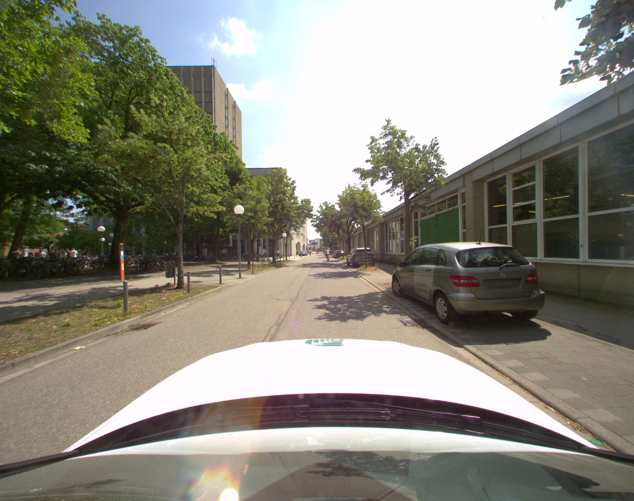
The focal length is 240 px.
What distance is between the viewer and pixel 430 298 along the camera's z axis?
5.36 metres

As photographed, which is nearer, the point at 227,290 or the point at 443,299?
the point at 443,299

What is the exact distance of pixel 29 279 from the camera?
11.8 metres

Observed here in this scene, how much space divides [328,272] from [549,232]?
11.2 metres

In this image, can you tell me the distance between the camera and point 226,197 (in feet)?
54.3

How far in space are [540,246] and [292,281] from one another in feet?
32.4

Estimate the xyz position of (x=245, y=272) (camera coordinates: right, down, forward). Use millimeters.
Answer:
(-5251, 1613, 16359)

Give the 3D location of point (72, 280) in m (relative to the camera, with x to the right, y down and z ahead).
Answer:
(-12.73, 1.59, 12.13)

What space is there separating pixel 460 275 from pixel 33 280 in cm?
1886

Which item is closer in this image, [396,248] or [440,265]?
[440,265]

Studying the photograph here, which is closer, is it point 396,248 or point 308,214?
point 396,248

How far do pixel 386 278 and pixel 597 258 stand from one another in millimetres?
7123

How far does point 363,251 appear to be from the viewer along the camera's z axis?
64.4 feet

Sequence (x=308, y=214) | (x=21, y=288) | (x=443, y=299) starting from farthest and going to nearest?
1. (x=308, y=214)
2. (x=21, y=288)
3. (x=443, y=299)

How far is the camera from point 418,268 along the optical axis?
19.2ft

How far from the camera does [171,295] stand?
7.49 m

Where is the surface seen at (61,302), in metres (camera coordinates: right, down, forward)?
(-7.60, 1.54, 6.94)

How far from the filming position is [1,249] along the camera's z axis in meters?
31.2

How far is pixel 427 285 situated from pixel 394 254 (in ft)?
54.1

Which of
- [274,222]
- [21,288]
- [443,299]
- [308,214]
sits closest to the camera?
[443,299]

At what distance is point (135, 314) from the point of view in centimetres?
571

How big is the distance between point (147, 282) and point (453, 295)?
12689 millimetres

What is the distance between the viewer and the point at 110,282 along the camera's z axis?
1075 centimetres
